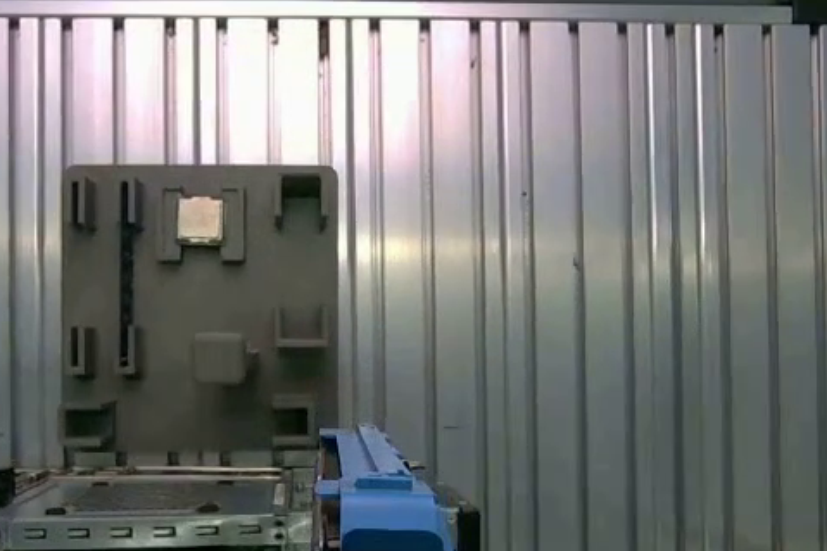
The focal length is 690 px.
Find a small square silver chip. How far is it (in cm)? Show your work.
Position in the image: (201, 215)
Edge pixels: (200, 197), (200, 244)
Apparent size = 244 - 197 = 47 px
Physical size ≈ 3.5 cm
Depth = focal length × physical size / apparent size = 690 × 3.5 / 47 = 51.4 cm
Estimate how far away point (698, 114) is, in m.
0.550
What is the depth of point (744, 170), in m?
0.550
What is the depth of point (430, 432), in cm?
53.6
